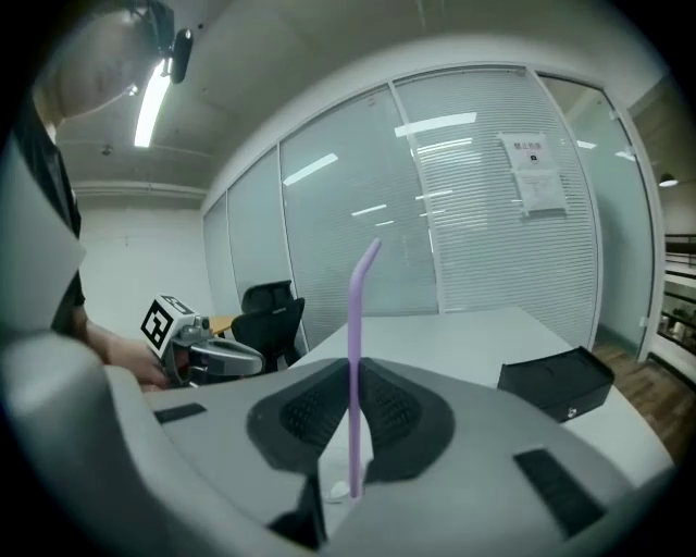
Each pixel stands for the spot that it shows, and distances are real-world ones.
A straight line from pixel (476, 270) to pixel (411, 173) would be 656 mm long.
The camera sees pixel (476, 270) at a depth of 760 mm.
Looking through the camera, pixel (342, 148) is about 987 mm away.
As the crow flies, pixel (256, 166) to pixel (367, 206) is 1406 mm.
